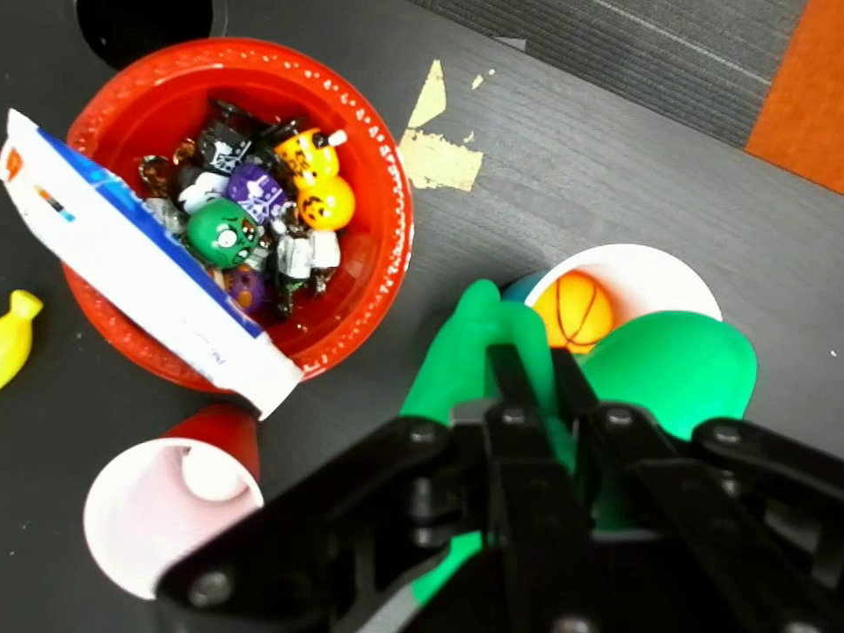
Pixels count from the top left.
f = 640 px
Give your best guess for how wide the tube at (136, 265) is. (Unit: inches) About 1.7 inches.
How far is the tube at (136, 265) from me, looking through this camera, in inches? About 11.7 inches from the camera.
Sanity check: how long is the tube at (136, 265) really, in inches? close to 6.9 inches
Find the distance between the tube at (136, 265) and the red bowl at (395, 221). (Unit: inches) approx 5.0 inches
